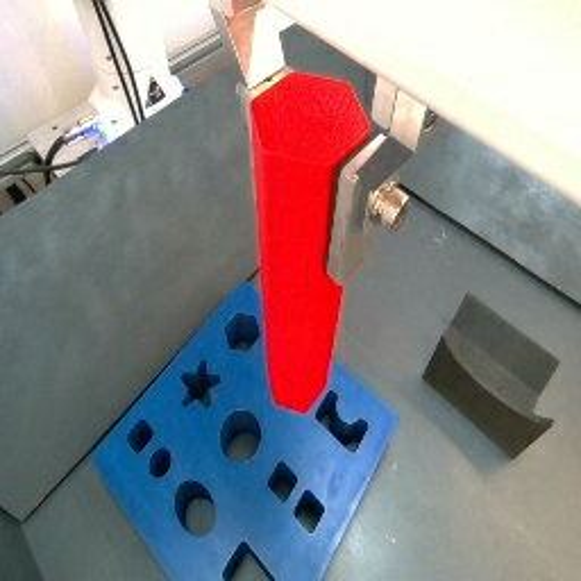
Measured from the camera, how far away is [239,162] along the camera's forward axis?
1.677 feet

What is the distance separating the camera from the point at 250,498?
0.34 m

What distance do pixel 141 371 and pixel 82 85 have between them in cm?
66.1

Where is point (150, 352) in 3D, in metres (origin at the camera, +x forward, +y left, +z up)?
(0.444, 0.166, -0.056)

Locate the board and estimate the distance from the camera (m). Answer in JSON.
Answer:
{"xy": [239, 466], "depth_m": 0.354}

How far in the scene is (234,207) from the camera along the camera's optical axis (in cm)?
50.8

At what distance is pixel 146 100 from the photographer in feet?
1.80

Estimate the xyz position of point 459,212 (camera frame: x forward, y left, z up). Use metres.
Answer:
(0.574, -0.286, 0.099)

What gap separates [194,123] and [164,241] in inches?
4.99

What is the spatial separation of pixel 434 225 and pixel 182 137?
1.332ft

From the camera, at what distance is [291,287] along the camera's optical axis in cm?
16.3

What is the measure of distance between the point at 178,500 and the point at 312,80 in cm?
32.1

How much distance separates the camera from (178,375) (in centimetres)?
40.1

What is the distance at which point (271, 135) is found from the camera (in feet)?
0.41

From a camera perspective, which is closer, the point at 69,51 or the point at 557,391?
the point at 557,391

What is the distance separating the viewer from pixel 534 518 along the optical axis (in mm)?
378

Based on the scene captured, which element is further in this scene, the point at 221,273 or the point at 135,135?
the point at 221,273

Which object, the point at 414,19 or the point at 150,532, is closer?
the point at 414,19
